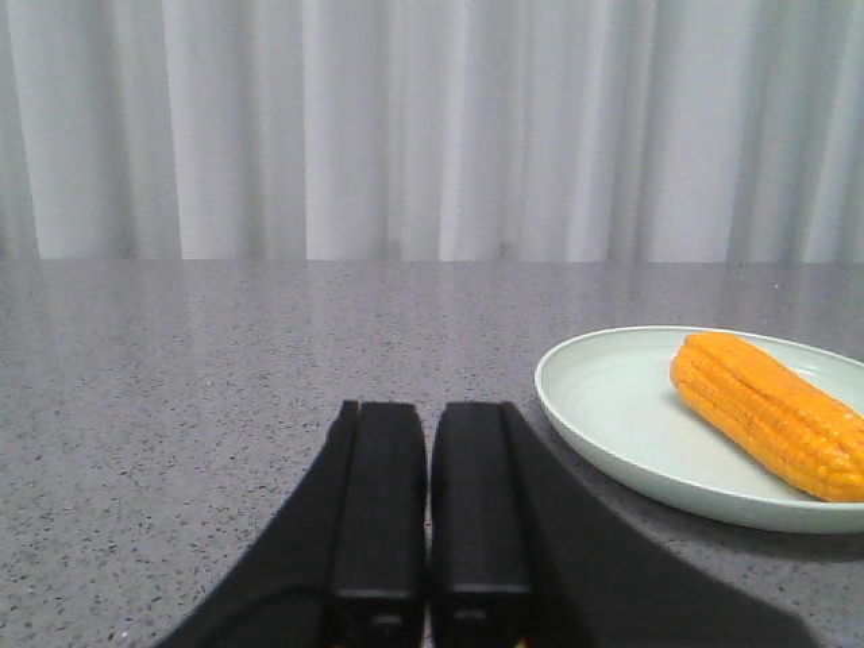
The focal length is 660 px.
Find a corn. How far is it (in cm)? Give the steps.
Position in the image: (771, 412)
Edges: (751, 455), (801, 378)
Apparent span = √((801 − 751)² + (455 − 378)²) = 92 px
Real span ≈ 4.3 cm
Distance = focal length × real span ÷ apparent span = 660 × 4.3 ÷ 92 = 30.8 cm
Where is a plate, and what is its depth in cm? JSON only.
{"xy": [606, 404], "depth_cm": 37.6}
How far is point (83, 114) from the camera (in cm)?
68.3
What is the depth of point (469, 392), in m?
0.40
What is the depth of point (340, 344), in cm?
47.8
